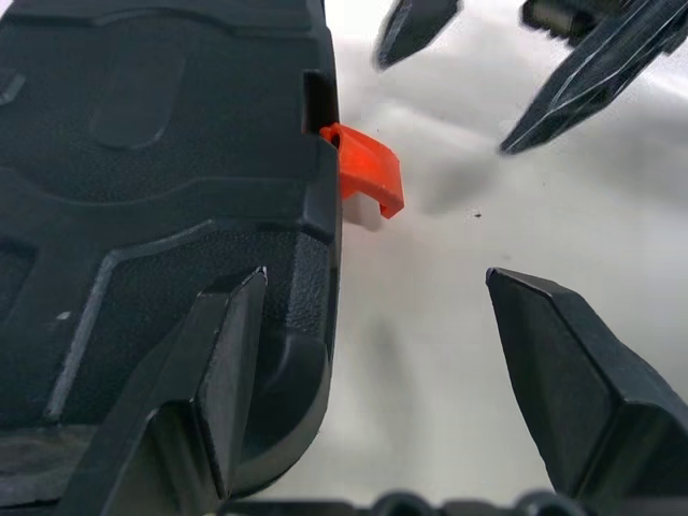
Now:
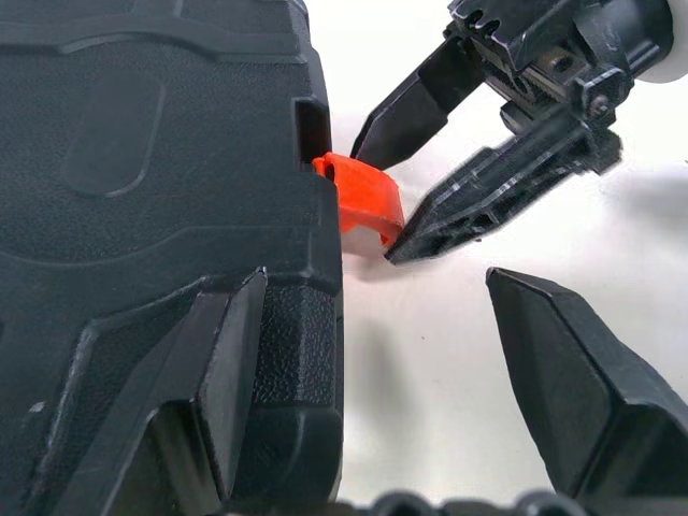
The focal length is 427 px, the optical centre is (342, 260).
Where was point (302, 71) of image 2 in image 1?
[312, 45]
